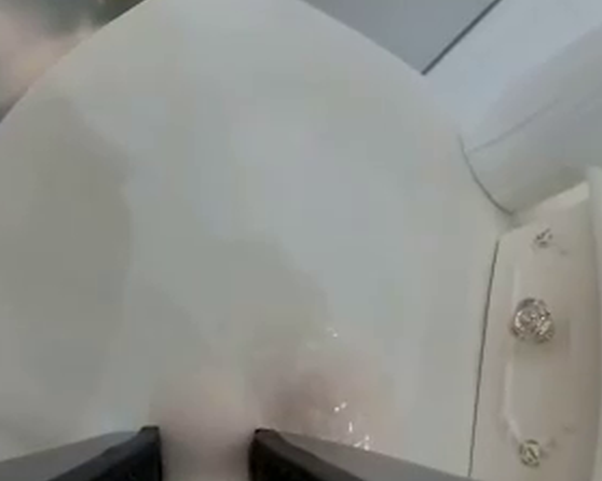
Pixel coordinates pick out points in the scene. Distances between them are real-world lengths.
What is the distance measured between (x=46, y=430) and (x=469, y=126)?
13.79 inches

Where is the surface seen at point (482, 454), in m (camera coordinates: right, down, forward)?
(0.115, 0.120, 0.168)

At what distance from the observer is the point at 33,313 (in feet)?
0.309

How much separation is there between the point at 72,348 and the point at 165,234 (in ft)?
0.205

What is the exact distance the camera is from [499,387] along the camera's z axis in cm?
17.9

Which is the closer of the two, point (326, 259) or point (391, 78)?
point (326, 259)

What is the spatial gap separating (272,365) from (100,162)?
0.122 meters

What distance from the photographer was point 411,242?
203 mm

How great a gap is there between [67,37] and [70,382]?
122.9 centimetres

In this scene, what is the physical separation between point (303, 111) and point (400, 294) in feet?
0.403

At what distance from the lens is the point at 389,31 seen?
2.456ft

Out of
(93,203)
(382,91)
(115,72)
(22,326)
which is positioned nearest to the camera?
(22,326)

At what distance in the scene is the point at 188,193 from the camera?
145 mm

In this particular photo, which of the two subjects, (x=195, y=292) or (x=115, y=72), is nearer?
(x=195, y=292)

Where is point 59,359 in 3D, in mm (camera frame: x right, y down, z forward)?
(-88, 44, 94)

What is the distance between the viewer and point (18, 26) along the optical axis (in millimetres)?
748

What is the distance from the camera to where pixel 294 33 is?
0.234m

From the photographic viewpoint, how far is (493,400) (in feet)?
0.587

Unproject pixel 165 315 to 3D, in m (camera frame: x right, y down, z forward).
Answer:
(-0.054, 0.031, 0.120)

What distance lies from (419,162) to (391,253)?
84 mm

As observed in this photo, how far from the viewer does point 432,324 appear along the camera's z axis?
19.0 centimetres

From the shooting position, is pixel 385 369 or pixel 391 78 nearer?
pixel 385 369

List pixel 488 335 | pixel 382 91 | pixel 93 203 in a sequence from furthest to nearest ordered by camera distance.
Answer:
pixel 382 91 → pixel 488 335 → pixel 93 203
